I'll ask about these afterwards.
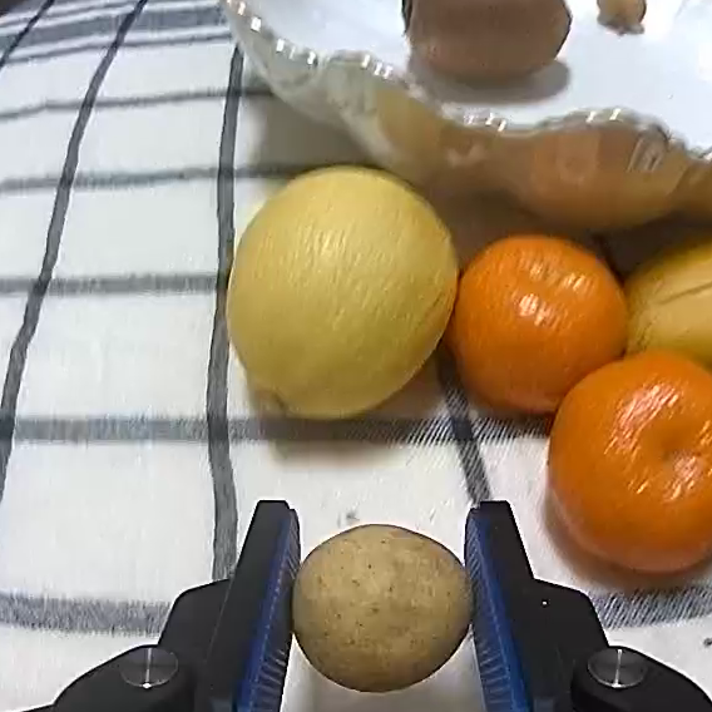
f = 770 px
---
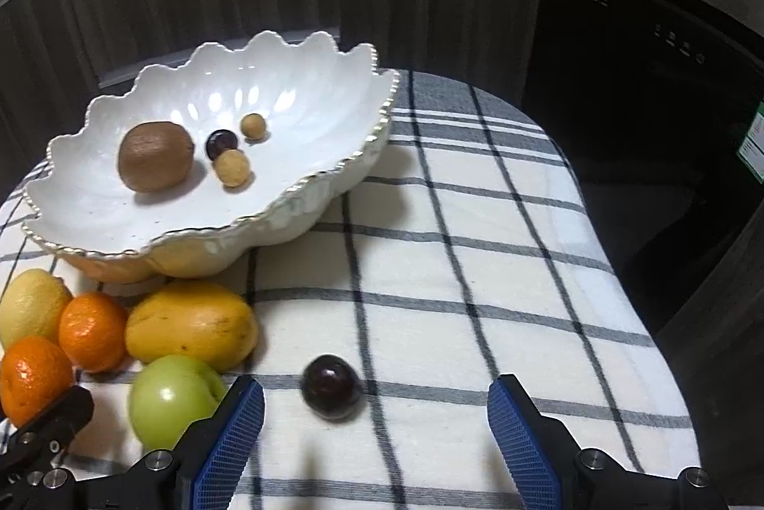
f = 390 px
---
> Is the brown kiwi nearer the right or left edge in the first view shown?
Right
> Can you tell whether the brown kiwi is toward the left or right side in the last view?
Left
